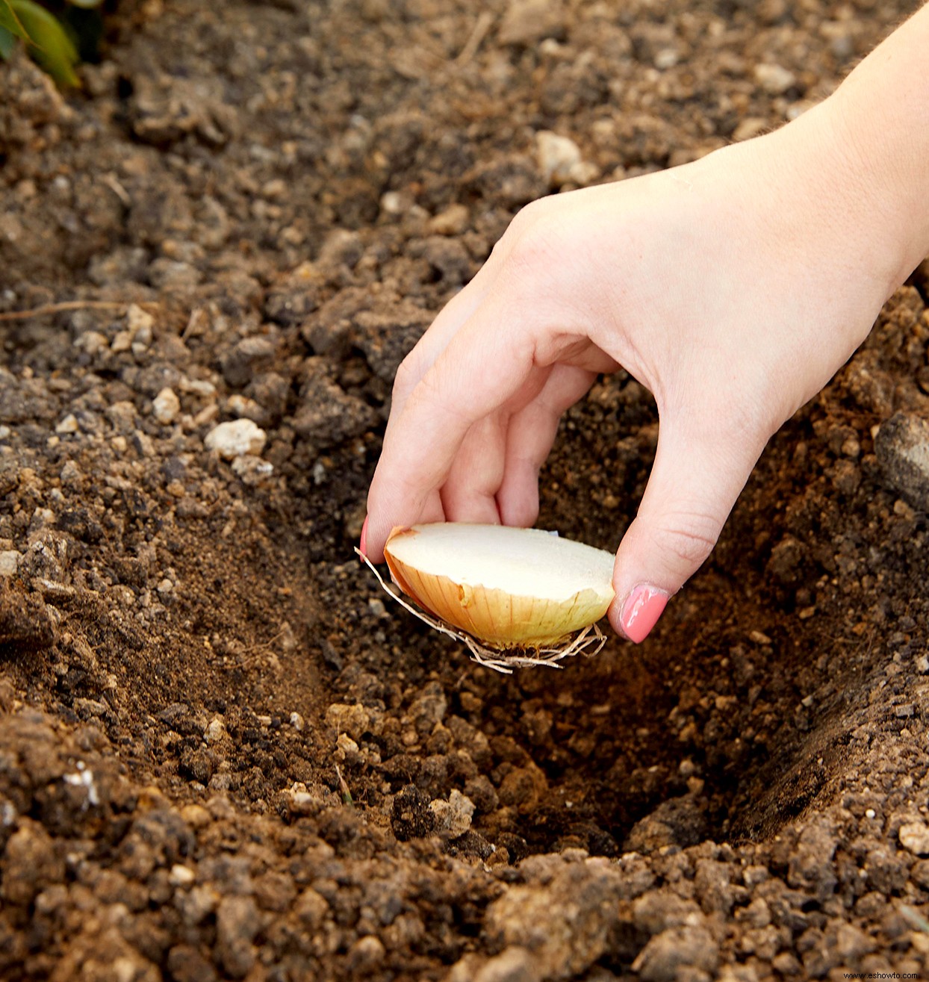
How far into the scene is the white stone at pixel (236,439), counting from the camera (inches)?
17.4 inches from the camera.
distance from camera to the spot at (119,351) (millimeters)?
Around 453 millimeters.
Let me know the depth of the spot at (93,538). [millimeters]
Approximately 396 millimeters.
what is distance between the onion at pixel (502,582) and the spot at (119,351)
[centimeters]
My estimate is 15.5 centimeters.
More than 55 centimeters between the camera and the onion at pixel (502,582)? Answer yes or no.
no
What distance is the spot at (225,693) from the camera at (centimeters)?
Approximately 38.8 centimeters.
